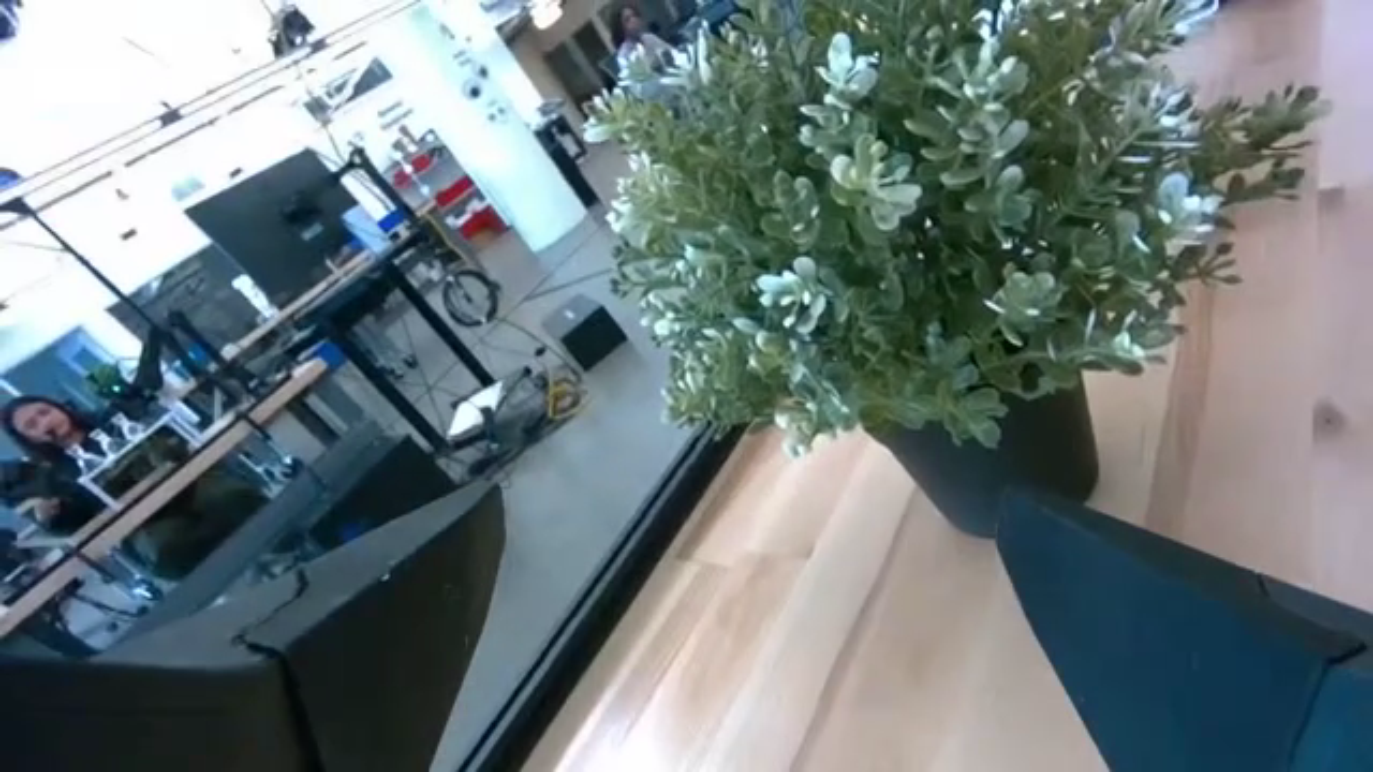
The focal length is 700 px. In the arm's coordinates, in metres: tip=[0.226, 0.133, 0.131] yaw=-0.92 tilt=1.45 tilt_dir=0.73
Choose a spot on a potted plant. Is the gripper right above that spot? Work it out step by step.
Potted plant: at (923, 236)
Spot straight below the gripper: below the picture
Error right in the picture ≈ 0.053 m
Error up in the picture ≈ 0.099 m
Picture right, in the arm's axes = (cos(yaw), sin(yaw)) = (cos(-0.92), sin(-0.92)) = (0.606, -0.796)
Picture up, in the arm's axes = (-sin(yaw), cos(yaw)) = (0.796, 0.606)
Move = error right * picture right + error up * picture up = 0.053 * (0.606, -0.796) + 0.099 * (0.796, 0.606) = (0.111, 0.018) m
Target = tip + move = (0.226, 0.133) + (0.111, 0.018) = (0.337, 0.151) m
Distance to move = sqrt(0.111^2 + 0.018^2) = 0.112 m
Lined up (within 0.02 m)? 0.112 >= 0.02, so no
